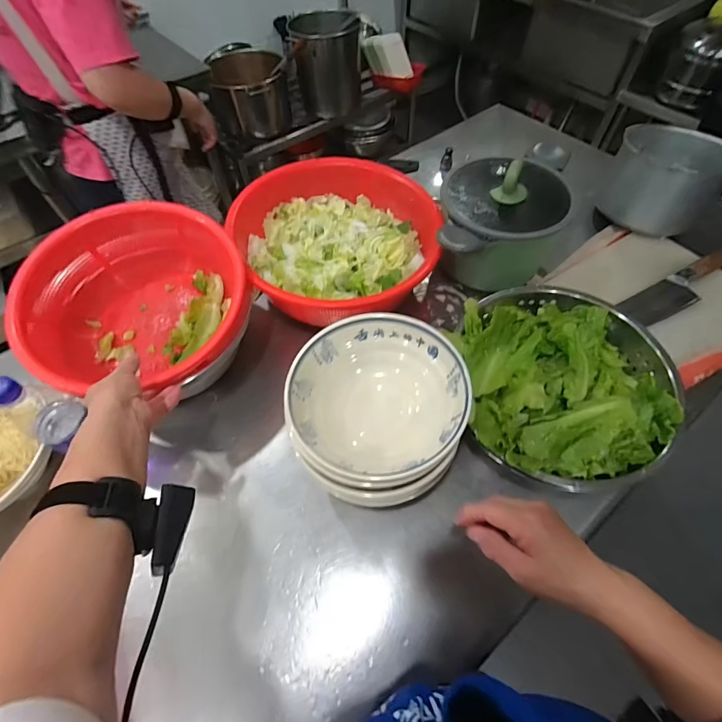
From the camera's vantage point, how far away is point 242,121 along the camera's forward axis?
1746mm

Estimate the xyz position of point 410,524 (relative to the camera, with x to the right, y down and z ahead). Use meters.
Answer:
(0.068, 0.225, 0.523)

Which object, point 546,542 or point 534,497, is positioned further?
point 534,497

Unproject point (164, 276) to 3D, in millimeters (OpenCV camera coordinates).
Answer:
(-354, -152, 686)

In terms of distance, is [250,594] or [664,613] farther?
[250,594]

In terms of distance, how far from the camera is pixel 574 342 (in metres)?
0.539

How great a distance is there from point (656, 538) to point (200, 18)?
315.1cm

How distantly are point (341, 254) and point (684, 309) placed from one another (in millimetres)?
640

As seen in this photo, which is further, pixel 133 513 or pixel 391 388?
pixel 391 388

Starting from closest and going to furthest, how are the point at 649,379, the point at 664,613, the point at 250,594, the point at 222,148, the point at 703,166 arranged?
the point at 664,613
the point at 250,594
the point at 649,379
the point at 703,166
the point at 222,148

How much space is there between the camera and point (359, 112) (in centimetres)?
203.1

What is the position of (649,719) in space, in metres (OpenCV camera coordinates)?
(0.232, 0.288, 0.306)

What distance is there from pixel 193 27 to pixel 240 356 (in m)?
2.018

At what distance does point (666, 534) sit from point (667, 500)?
0.143m

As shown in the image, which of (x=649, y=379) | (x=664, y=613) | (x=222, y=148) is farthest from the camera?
(x=222, y=148)

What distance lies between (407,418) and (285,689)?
13.73 inches

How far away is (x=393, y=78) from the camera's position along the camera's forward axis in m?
2.014

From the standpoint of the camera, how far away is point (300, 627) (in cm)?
47.9

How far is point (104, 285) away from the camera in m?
0.667

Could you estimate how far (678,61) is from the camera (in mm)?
1539

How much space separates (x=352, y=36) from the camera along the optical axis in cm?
168.4

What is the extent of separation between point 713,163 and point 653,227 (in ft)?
0.446

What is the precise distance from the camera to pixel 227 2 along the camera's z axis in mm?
1837
